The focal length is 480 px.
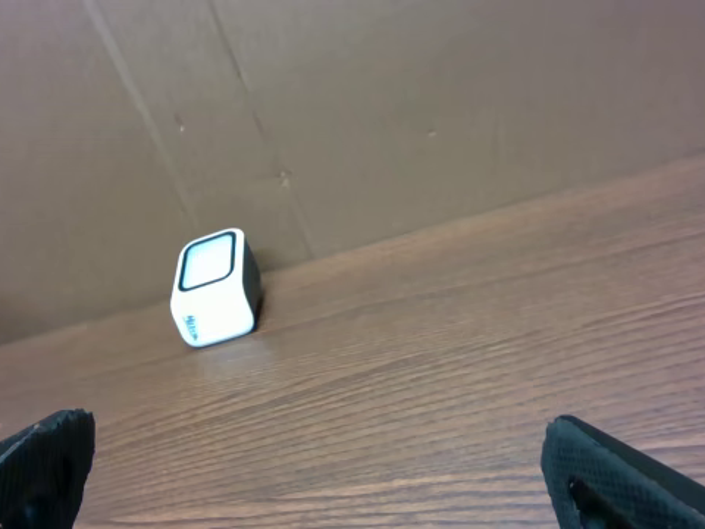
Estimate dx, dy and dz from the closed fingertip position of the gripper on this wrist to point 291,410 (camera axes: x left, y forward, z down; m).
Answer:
(0.044, 0.301, 0.088)

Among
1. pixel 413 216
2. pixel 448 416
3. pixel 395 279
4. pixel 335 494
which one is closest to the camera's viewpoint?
pixel 335 494

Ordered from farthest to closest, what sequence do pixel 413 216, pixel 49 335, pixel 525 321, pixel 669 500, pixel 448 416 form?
pixel 49 335 → pixel 413 216 → pixel 525 321 → pixel 448 416 → pixel 669 500

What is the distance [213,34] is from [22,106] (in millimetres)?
287

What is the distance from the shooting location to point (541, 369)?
1.149ft

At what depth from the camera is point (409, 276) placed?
530 mm

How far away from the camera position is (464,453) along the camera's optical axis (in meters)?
0.308

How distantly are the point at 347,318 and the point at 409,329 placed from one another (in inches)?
3.04

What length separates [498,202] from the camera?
0.600m

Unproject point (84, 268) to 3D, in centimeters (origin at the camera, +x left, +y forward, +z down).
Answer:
(41.5, 70.6, 0.6)

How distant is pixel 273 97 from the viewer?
0.563m

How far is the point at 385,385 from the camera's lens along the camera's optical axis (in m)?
0.386

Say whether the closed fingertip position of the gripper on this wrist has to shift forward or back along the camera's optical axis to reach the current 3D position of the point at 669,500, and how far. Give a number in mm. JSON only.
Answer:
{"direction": "back", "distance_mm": 30}

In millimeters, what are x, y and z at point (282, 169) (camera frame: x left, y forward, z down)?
(90, 604, -121)

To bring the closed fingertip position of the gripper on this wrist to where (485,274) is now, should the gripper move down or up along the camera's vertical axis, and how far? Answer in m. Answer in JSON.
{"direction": "up", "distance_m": 0.025}

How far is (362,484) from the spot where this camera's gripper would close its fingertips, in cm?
24.1

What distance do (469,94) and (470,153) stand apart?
6.7 centimetres

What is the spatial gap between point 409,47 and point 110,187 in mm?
433

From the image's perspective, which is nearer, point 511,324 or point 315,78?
point 511,324

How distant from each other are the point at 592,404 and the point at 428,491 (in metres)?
0.118

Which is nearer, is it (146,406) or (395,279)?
(146,406)

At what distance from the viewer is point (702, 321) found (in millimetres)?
345

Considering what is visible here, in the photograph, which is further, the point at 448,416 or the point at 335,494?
the point at 448,416

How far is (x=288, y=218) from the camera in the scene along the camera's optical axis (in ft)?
2.084

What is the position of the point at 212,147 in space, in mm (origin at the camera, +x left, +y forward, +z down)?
(180, 598, -150)

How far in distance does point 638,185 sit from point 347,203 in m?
0.330

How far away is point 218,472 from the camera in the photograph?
358 millimetres
